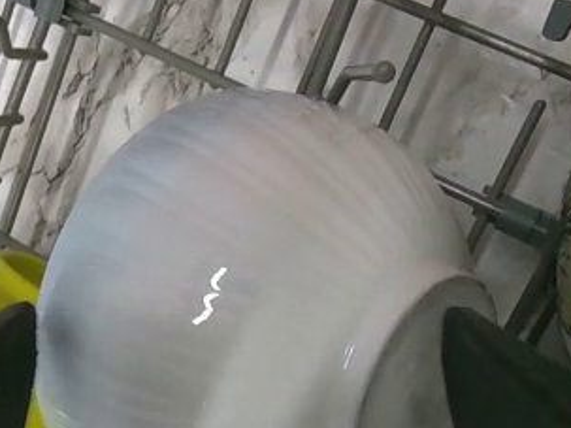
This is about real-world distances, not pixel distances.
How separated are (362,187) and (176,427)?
0.204 ft

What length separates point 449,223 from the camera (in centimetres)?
16.8

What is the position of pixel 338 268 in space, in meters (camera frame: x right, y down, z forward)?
(0.010, 0.011, 0.146)

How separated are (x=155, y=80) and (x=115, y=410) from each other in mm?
175

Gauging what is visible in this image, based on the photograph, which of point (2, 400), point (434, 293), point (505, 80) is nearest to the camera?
point (2, 400)

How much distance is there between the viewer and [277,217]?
0.147m

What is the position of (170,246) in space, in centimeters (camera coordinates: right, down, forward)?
(-2.3, 0.6, 14.5)

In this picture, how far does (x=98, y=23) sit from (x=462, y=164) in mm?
135

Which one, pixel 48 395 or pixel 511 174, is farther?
pixel 511 174

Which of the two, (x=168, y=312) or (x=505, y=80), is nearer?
(x=168, y=312)

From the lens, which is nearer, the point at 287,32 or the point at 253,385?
the point at 253,385

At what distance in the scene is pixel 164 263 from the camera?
0.144m

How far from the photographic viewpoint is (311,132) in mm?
159

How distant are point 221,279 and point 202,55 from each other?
0.164 metres

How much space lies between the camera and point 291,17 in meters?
0.276

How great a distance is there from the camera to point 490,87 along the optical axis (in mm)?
253

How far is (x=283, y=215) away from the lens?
0.147m

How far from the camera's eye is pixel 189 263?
0.471 ft

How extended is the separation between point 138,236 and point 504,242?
148mm

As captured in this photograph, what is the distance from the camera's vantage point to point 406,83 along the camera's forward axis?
257 mm

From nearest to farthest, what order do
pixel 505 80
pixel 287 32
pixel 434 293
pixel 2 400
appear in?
pixel 2 400 < pixel 434 293 < pixel 505 80 < pixel 287 32

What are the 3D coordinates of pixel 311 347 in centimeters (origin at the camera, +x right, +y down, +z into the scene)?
(0.5, 2.6, 14.2)

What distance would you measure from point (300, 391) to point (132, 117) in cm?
18.6
